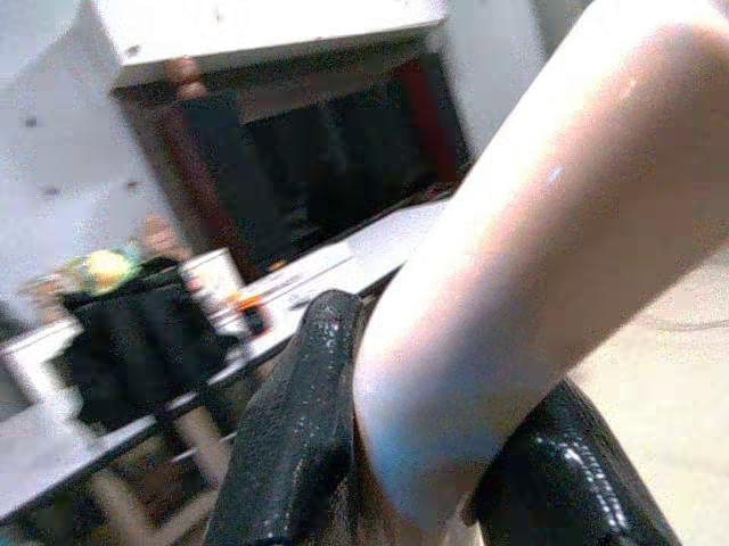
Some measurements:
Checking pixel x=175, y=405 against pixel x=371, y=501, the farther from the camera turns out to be pixel x=175, y=405.
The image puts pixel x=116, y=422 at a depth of 827 mm.
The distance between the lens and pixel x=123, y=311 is 765 mm.
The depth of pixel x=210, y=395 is 803 mm.
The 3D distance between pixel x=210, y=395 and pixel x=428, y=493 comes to 815 mm.
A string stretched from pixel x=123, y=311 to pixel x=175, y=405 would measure 187 mm.
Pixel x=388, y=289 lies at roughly 67 mm from the camera.
